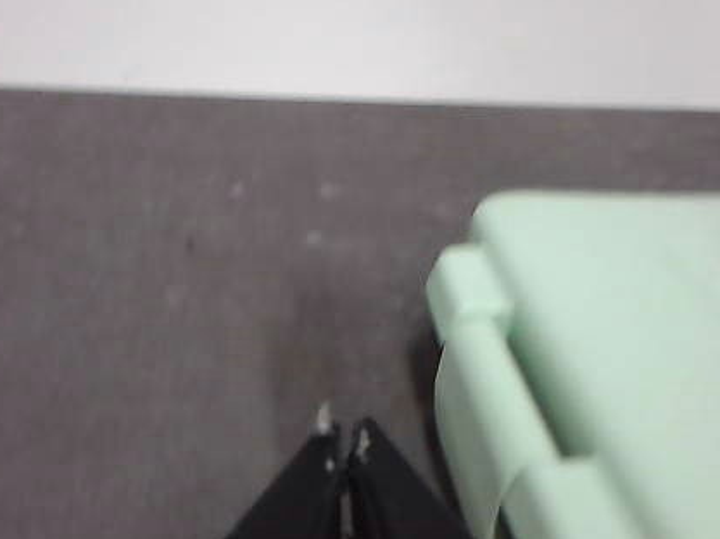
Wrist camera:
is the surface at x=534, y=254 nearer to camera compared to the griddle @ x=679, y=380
No
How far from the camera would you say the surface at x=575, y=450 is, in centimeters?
24.0 centimeters
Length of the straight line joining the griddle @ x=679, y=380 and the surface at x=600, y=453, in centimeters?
4.3 centimeters
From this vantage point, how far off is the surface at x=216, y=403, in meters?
0.354 meters
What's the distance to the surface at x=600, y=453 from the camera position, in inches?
9.1 inches
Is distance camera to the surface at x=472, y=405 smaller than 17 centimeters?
No
